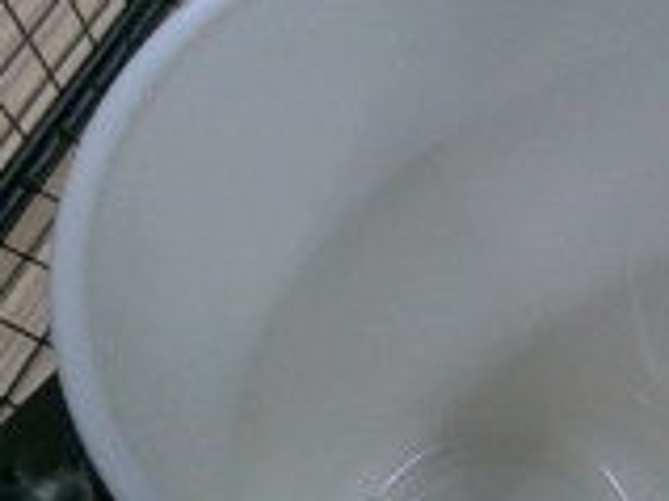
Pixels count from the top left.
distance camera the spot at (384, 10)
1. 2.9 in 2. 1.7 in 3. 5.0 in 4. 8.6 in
1
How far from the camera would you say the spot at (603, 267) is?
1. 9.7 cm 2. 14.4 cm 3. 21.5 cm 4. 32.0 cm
1
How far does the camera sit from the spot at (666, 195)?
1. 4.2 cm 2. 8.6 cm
2
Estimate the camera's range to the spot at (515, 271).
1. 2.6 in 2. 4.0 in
2
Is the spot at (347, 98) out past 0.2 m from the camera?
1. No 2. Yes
1
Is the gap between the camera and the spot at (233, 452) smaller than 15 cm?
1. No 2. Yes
2
